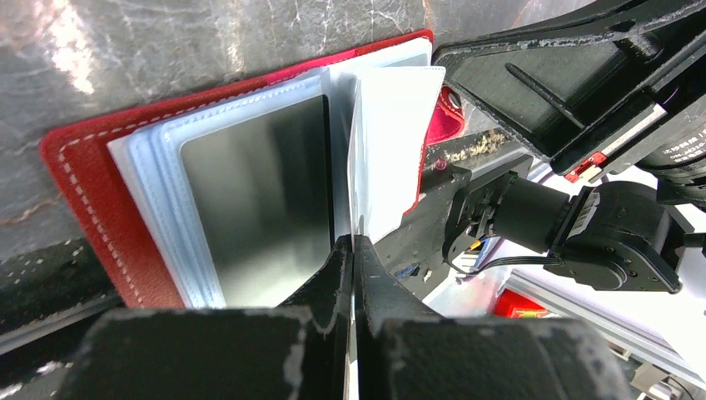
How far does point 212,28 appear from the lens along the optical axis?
96 mm

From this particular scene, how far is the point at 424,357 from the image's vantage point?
31 mm

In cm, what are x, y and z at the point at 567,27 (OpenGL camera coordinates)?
(9.6, 8.0, -16.5)

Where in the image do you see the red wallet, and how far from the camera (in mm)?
(79,179), 84 mm

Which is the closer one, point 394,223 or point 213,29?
point 213,29

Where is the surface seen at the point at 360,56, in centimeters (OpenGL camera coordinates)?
(0.0, 5.6, -13.9)

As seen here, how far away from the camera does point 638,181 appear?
1.002ft

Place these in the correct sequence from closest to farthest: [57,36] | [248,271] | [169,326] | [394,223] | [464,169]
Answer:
[169,326]
[57,36]
[248,271]
[394,223]
[464,169]

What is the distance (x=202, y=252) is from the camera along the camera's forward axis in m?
0.113

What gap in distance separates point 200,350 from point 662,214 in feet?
1.146

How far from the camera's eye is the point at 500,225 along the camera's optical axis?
1.135 ft

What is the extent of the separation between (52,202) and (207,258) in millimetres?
44

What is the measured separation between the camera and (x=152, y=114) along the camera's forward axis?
0.091 metres

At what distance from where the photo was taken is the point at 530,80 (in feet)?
0.570

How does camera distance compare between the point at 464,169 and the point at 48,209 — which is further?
the point at 464,169

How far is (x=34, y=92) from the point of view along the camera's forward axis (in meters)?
0.074

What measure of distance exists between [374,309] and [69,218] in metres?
0.077
